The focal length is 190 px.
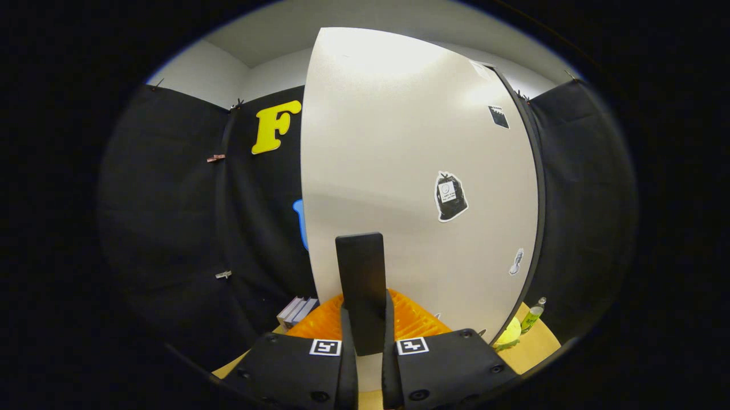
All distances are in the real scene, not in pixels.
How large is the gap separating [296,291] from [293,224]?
374 mm

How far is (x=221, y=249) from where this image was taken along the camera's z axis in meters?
0.72

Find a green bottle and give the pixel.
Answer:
[534,316]

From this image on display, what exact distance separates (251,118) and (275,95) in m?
0.20

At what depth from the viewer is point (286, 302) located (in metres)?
0.77

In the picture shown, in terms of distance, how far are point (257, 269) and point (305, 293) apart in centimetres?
26.9

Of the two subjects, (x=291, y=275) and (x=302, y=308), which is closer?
(x=302, y=308)

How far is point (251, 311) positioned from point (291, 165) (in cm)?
91.2

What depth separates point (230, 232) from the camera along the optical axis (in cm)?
73.3

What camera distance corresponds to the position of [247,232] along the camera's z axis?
74.6 cm

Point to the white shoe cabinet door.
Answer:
(399, 171)

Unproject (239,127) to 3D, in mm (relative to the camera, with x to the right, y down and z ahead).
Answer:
(-710, -534, 740)

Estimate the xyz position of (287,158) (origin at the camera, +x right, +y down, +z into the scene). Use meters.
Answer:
(-0.366, -0.277, 0.748)

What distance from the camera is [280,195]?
754 mm

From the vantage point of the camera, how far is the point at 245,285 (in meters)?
0.74

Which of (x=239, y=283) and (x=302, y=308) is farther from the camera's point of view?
(x=239, y=283)

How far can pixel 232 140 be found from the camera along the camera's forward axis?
73.6 cm

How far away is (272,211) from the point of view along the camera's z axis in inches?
29.75
